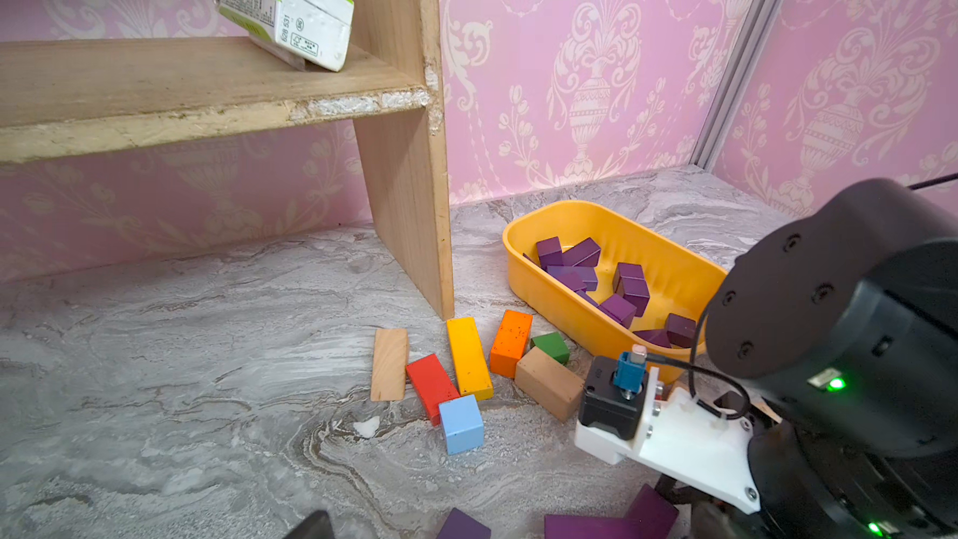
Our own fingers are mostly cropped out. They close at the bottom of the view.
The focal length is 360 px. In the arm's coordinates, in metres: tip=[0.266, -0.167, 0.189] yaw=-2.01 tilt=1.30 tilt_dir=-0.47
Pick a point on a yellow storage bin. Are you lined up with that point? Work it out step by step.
Yellow storage bin: at (560, 302)
Where the gripper would land if it went straight down: below the picture
Error right in the picture ≈ 0.060 m
Error up in the picture ≈ 0.242 m
Picture right, in the arm's axes = (cos(yaw), sin(yaw)) = (cos(-2.01), sin(-2.01)) = (-0.425, -0.905)
Picture up, in the arm's axes = (-sin(yaw), cos(yaw)) = (0.905, -0.425)
Move = error right × picture right + error up × picture up = 0.060 × (-0.425, -0.905) + 0.242 × (0.905, -0.425) = (0.194, -0.157) m
New position = tip + move = (0.266, -0.167) + (0.194, -0.157) = (0.460, -0.324) m
Distance to move = √(0.194² + (-0.157)²) = 0.250 m
Lined up (within 0.02 m)? 0.250 ≥ 0.02, so no
